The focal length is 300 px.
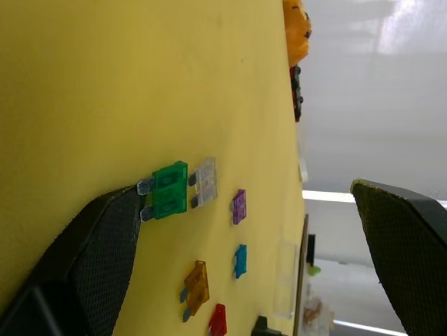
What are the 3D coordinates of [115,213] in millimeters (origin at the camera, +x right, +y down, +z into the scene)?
(-27, 11, 74)

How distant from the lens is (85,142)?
0.075 metres

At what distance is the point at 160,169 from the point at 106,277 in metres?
0.042

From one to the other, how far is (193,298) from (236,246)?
7.6 centimetres

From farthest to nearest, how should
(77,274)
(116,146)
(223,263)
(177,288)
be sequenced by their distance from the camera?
(223,263) > (177,288) > (116,146) > (77,274)

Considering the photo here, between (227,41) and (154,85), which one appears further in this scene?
(227,41)

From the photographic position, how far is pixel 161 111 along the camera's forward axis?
10.7 centimetres

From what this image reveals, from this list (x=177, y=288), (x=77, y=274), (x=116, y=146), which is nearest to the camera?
(x=77, y=274)

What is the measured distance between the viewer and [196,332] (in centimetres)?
14.0

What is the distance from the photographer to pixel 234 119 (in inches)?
7.26

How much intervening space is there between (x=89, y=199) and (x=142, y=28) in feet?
0.186

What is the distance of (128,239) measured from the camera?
0.083 meters

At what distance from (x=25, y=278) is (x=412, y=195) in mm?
92

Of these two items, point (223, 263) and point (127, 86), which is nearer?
point (127, 86)

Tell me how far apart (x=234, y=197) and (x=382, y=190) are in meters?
0.113

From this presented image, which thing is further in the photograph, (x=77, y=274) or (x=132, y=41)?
(x=132, y=41)

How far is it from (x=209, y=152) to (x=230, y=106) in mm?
41

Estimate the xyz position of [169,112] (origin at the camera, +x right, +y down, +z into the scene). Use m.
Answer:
(-0.020, -0.021, 0.112)

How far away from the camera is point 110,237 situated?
0.238ft

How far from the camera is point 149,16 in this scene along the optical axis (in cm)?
9.7

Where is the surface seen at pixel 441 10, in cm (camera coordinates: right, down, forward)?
(52.9, -38.0, 72.2)

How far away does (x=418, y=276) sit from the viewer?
0.067m

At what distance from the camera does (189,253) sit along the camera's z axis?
130 mm
